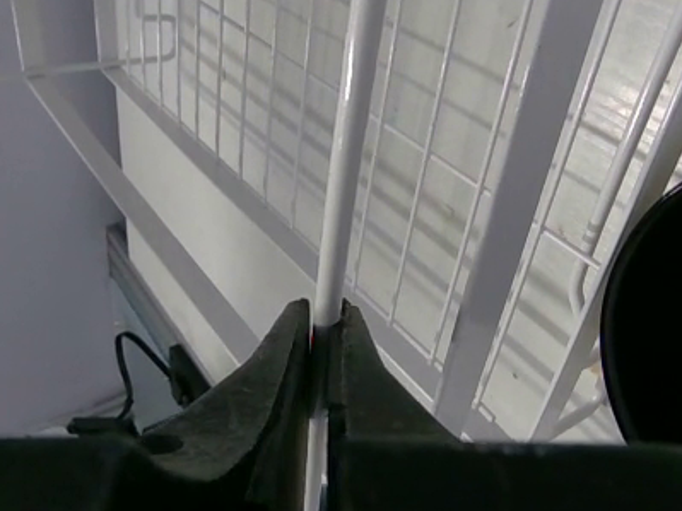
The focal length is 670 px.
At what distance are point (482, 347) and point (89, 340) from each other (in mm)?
821

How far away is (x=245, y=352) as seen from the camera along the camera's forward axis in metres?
0.269

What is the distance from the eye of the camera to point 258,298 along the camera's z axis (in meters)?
0.504

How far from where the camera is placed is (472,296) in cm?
13.9

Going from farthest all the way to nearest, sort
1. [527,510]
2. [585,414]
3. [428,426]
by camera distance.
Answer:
1. [585,414]
2. [428,426]
3. [527,510]

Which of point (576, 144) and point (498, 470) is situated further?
point (576, 144)

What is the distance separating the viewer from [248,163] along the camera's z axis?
1.500ft

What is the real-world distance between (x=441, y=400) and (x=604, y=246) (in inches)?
4.44

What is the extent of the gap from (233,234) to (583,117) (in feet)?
1.067

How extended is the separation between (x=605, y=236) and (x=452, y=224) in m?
0.080

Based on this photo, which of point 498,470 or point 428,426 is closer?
point 498,470

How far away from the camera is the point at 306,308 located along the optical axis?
0.454ft

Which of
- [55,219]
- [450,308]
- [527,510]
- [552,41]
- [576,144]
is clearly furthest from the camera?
[55,219]

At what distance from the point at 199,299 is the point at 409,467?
10.54 inches

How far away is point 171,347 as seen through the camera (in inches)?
26.83

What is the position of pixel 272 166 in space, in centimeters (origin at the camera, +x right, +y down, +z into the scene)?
(-4.4, -5.7, 43.0)

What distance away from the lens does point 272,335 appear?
0.390 feet

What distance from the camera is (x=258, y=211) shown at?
456 millimetres

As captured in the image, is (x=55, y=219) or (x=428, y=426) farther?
(x=55, y=219)

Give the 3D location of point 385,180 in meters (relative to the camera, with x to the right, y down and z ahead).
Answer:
(0.022, -0.038, 0.335)

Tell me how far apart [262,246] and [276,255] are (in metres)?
0.020

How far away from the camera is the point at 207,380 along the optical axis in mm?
650

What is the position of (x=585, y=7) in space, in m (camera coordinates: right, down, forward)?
(0.039, -0.040, 0.105)
